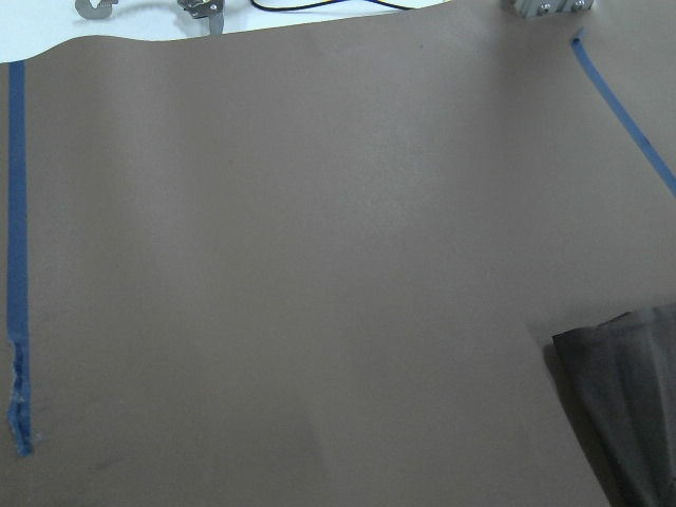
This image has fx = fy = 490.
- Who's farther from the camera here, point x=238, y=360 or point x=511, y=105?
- point x=511, y=105
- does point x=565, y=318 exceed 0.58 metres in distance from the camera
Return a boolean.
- false
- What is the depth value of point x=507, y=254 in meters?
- around 0.288 metres
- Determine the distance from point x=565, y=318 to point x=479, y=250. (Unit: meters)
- around 0.060 metres
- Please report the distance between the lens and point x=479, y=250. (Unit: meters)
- around 0.288 metres
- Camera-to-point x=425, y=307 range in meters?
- around 0.268 metres
